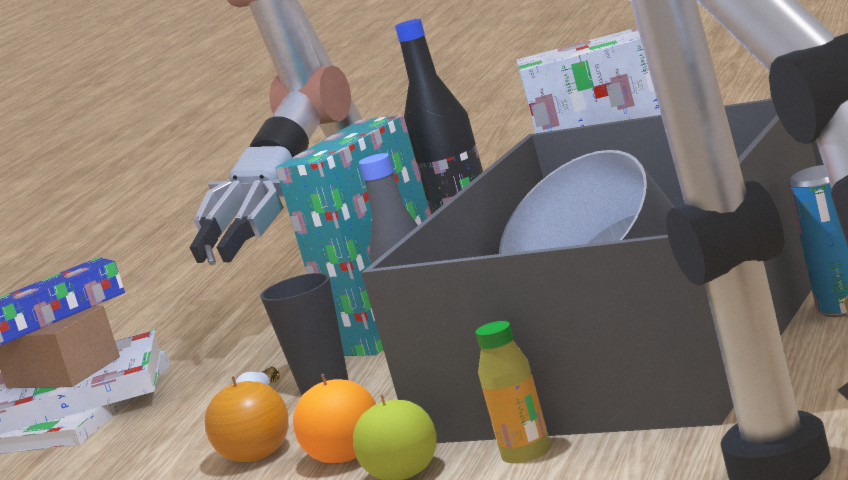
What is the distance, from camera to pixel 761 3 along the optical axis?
1.317 m

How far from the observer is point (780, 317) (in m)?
1.788

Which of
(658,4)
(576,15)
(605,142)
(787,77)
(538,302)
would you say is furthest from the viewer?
(576,15)

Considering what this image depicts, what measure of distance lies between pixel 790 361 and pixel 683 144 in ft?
1.205

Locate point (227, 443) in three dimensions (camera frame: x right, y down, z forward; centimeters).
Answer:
(-18.3, 18.9, 180.3)

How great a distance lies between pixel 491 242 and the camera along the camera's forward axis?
76.33 inches

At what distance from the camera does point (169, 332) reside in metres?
2.325

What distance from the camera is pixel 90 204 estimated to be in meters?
3.152

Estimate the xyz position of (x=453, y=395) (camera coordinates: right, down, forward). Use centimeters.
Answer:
(2.6, 13.9, 172.9)

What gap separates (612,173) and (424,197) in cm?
26.9

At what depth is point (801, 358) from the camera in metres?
1.718

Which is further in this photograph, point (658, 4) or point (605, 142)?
point (605, 142)

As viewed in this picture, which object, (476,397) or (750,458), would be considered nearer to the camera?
(750,458)

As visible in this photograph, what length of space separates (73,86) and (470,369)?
9.522 ft

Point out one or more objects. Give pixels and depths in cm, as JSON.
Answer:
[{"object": "cup", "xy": [307, 328], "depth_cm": 192.9}, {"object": "can", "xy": [821, 239], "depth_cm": 176.5}]

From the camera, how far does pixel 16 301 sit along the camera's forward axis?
2062 mm

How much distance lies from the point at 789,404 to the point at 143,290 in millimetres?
1248

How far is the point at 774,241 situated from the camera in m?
1.440
